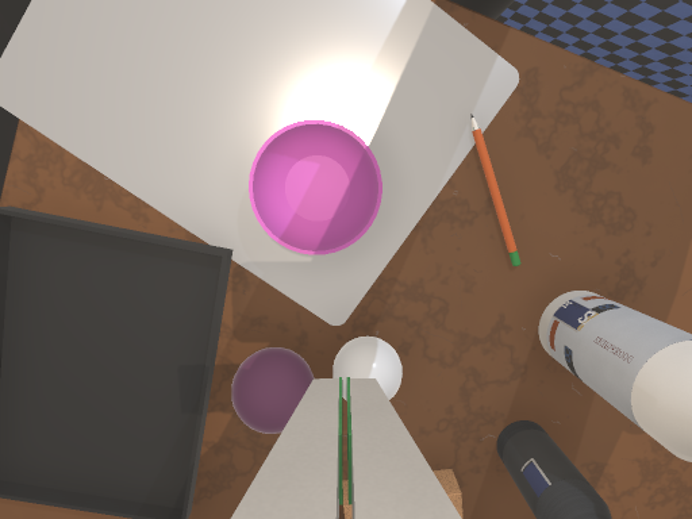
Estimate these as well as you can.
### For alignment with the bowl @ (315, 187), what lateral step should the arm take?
That's 23 mm left.

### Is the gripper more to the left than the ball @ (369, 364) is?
yes

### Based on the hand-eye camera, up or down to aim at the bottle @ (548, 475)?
Shift down, then it points at the bottle @ (548, 475).

